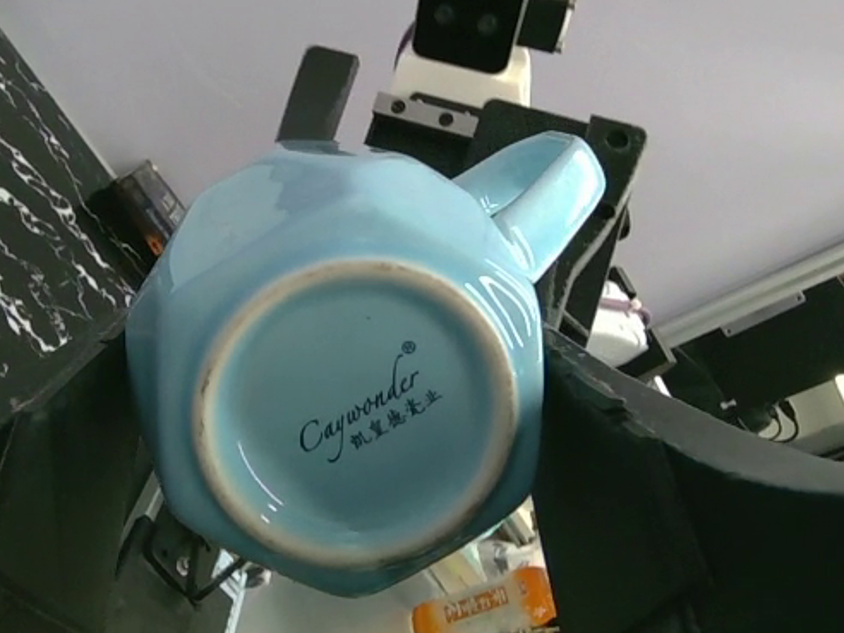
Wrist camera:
Q1. Wider than 8.2 cm? I mean the light blue cup.
A1. No.

Q2. What's the range from the camera to the light blue cup?
A2. It's 9.5 cm away.

